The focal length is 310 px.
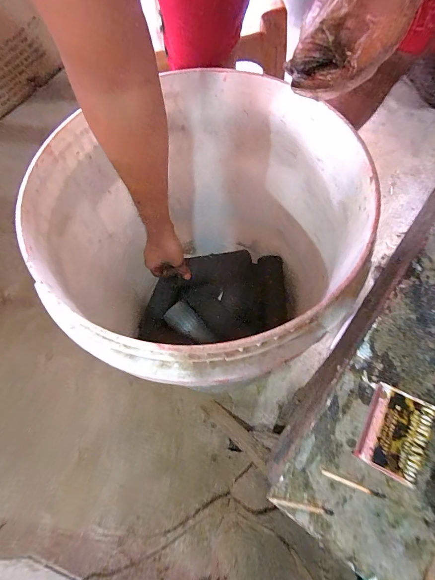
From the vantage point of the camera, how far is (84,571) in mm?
495

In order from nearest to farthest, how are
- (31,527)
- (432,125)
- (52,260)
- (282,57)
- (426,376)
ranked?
(426,376) < (52,260) < (31,527) < (282,57) < (432,125)

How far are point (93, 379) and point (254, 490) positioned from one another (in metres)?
0.398

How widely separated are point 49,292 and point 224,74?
35.4cm

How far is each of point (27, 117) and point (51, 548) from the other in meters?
1.234

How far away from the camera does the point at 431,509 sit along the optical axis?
0.203 metres

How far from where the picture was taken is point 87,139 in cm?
41.1

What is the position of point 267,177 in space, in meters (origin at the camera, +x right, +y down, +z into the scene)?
(0.087, -0.195, 0.531)

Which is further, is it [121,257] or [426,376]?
[121,257]

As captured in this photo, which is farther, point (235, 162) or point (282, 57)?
point (282, 57)

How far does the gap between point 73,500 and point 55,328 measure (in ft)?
1.205

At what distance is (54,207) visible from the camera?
0.390 meters

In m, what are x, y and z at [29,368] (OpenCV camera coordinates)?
(-0.418, 0.175, 0.683)

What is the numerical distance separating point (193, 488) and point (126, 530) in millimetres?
128

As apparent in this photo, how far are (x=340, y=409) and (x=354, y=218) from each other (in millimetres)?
234

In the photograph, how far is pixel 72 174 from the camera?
1.353 feet

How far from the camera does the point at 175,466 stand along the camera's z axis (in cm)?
59.4

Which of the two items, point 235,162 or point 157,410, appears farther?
point 157,410

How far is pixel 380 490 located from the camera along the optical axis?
207 mm

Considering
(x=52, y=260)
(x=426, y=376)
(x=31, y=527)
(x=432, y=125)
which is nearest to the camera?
(x=426, y=376)

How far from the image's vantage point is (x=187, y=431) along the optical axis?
0.639 metres

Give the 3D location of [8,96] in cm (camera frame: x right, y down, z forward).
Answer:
(-69.0, -64.1, 101.6)

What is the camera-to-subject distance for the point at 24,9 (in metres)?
0.945
